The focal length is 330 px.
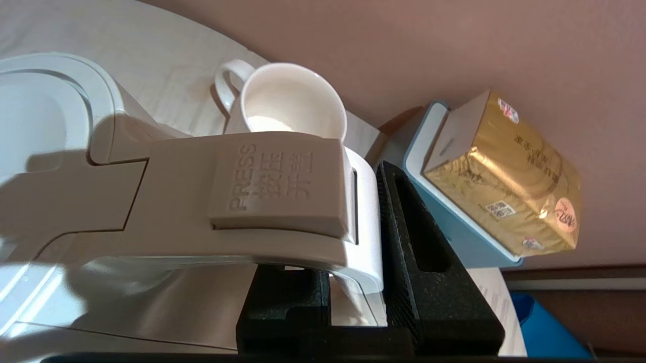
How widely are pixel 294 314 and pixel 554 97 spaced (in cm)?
33.9

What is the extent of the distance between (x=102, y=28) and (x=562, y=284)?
33.09 inches

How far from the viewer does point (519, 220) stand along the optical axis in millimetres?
282

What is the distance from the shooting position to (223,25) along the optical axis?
33.7 centimetres

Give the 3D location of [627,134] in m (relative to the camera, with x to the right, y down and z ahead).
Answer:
(0.300, -0.048, 0.319)

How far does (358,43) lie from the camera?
309mm

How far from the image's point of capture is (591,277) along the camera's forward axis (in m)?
0.604

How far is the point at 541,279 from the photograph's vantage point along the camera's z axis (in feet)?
2.207

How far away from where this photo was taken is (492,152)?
0.264 m

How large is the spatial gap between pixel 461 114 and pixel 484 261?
159mm

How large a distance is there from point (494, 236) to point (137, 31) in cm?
38.4

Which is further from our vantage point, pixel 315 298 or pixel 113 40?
pixel 113 40

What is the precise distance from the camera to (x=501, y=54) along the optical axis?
0.278m

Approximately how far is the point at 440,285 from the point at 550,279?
74.9cm

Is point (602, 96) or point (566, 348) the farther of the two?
point (566, 348)

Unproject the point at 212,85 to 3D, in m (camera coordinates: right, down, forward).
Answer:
(-0.105, -0.091, 0.307)

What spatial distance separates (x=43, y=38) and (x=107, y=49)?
0.140ft

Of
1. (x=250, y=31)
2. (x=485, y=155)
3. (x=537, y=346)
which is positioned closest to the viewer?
(x=485, y=155)

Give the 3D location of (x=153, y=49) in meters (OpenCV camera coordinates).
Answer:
(-0.154, -0.121, 0.293)

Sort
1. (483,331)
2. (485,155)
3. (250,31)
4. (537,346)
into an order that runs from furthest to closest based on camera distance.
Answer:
(537,346) → (250,31) → (485,155) → (483,331)

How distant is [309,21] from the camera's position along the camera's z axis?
0.303 m

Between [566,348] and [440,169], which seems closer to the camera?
[440,169]

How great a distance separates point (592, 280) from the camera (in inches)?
23.79
